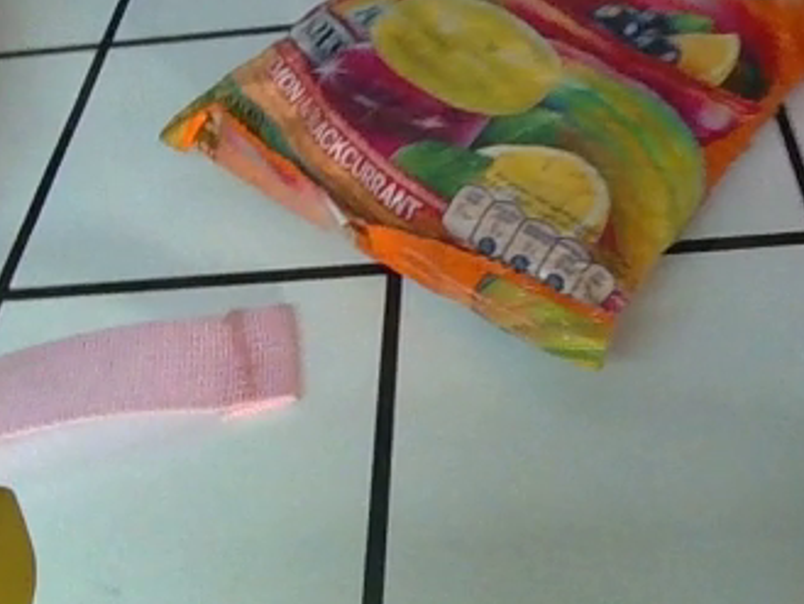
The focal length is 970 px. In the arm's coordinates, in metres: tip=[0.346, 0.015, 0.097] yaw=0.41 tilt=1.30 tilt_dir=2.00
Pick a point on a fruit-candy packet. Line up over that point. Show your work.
Fruit-candy packet: pixel (502, 130)
Spot straight below the gripper: below the picture
Offset right in the picture ≈ -0.001 m
Offset up in the picture ≈ 0.119 m
Picture right, in the arm's axes = (cos(yaw), sin(yaw)) = (cos(0.41), sin(0.41)) = (0.917, 0.399)
Picture up, in the arm's axes = (-sin(yaw), cos(yaw)) = (-0.399, 0.917)
Move = offset right * picture right + offset up * picture up = -0.001 * (0.917, 0.399) + 0.119 * (-0.399, 0.917) = (-0.048, 0.109) m
Goal = tip + move = (0.346, 0.015) + (-0.048, 0.109) = (0.298, 0.124) m
Distance to move = sqrt((-0.048)^2 + 0.109^2) = 0.119 m
Lined up before moving (within 0.02 m)? 0.119 >= 0.02, so no
